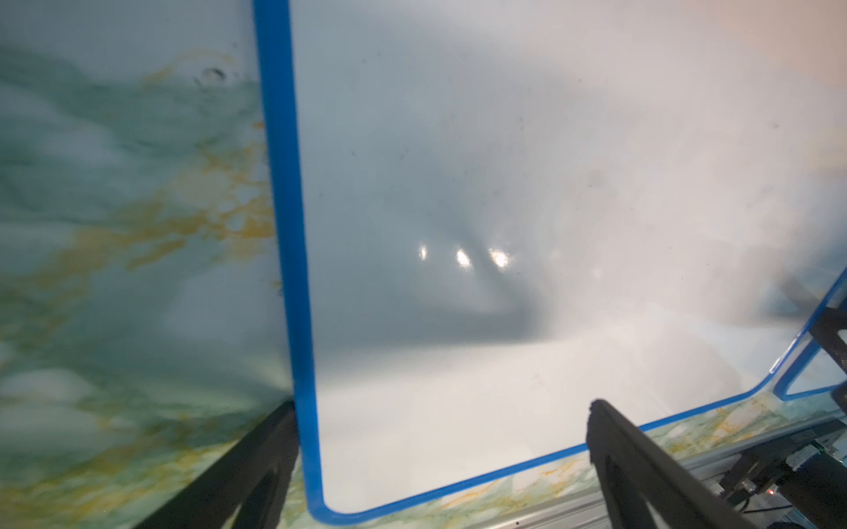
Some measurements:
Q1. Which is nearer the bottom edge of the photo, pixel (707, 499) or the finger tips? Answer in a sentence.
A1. Pixel (707, 499) is closer to the bottom edge than the finger tips.

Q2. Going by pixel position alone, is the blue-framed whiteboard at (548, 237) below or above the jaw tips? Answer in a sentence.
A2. The blue-framed whiteboard at (548, 237) appears above the jaw tips in the 2D image.

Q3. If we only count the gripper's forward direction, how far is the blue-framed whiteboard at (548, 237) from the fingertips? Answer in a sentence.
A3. Measured along the approach axis, the fingertips are short of the blue-framed whiteboard at (548, 237) by 1.8 cm.

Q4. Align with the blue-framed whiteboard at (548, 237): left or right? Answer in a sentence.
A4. To grasp the blue-framed whiteboard at (548, 237), the jaws have to slide right.

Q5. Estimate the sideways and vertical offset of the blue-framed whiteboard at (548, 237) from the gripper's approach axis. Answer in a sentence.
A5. In the gripper's frame, pointing the fingers straight at the blue-framed whiteboard at (548, 237) calls for a shift of 3.3 cm to the right and 5.1 cm up.

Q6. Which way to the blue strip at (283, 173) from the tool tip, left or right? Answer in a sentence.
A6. To line up with the blue strip at (283, 173), the gripper must shift left.

